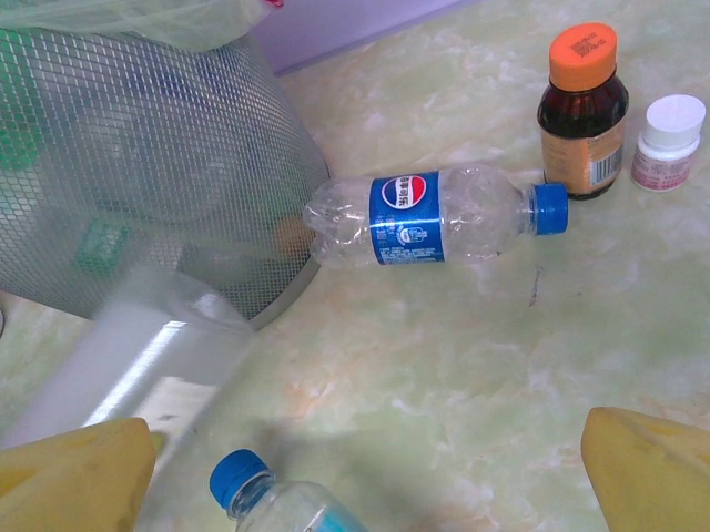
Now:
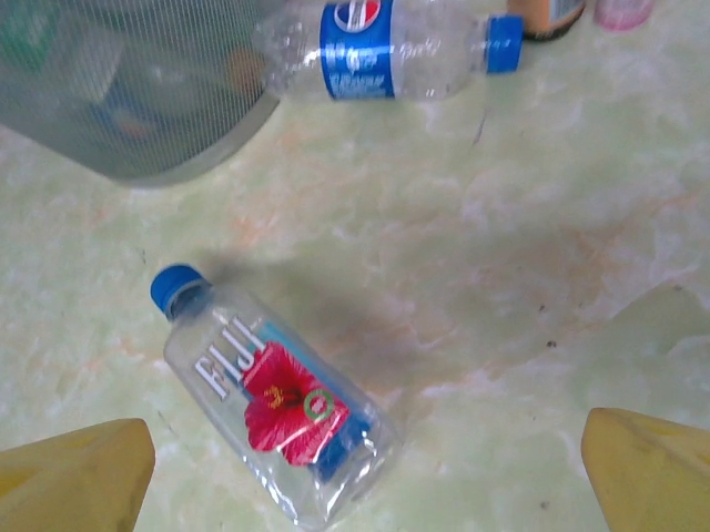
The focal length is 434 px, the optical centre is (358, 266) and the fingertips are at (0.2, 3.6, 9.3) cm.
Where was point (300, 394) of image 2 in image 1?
out of view
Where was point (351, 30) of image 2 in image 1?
[399, 206]
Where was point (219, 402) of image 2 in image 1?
out of view
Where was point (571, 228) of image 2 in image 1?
[653, 400]
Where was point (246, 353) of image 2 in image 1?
out of view
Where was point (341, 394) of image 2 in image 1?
out of view
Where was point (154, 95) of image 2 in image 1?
[210, 277]
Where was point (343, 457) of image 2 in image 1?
out of view
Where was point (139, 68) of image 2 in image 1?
[197, 256]
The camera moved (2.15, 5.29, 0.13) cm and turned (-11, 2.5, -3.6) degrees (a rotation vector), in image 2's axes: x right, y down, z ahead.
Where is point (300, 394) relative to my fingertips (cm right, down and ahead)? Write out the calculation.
Match in image 1: out of view, so can't triangulate
Depth ~ 18.5 cm
Right of the camera = (x - centre x) * depth / focal length = (300 - 358) * 18.5 / 434 = -2.5 cm
Down from the camera = (y - centre y) * depth / focal length = (394 - 266) * 18.5 / 434 = 5.5 cm
Offset = (right, down, depth) - fingertips = (-2.5, 5.5, 18.5) - (0.2, 3.6, 9.3) = (-2.7, 1.9, 9.2) cm
Would closing now pinch that exact spot? no
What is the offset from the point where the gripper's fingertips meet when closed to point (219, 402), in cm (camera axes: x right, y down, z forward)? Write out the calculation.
Match in image 1: out of view, so can't triangulate
Depth ~ 19.7 cm
Right of the camera = (x - centre x) * depth / focal length = (219 - 358) * 19.7 / 434 = -6.3 cm
Down from the camera = (y - centre y) * depth / focal length = (402 - 266) * 19.7 / 434 = 6.2 cm
Offset = (right, down, depth) - fingertips = (-6.3, 6.2, 19.7) - (0.2, 3.6, 9.3) = (-6.5, 2.6, 10.4) cm
Would closing now pinch that exact spot? no
